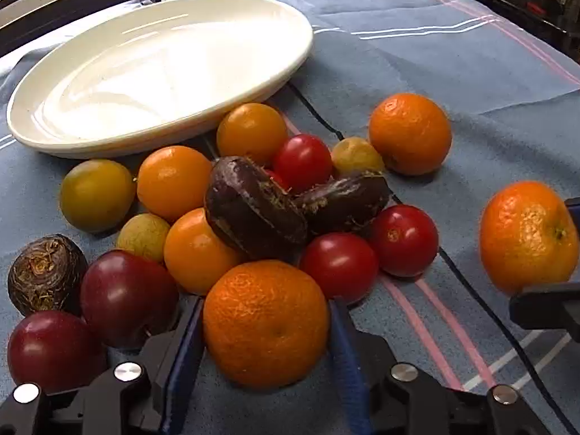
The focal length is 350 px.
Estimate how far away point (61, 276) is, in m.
0.133
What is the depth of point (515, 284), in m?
0.091
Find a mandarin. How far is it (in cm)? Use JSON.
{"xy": [266, 323], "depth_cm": 10.1}
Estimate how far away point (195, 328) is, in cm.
10.2
